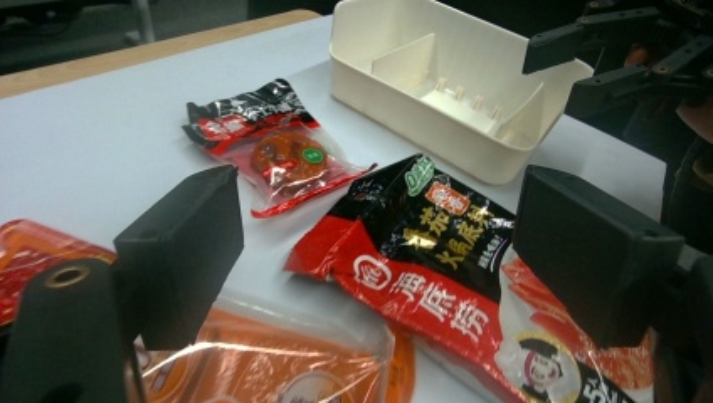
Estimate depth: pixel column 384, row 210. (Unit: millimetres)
About 257 mm
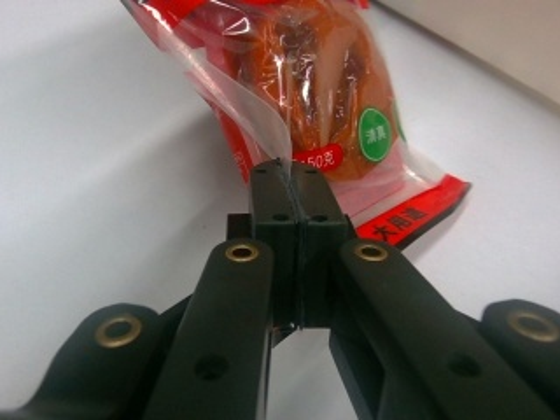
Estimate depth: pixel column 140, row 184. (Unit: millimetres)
About 133 mm
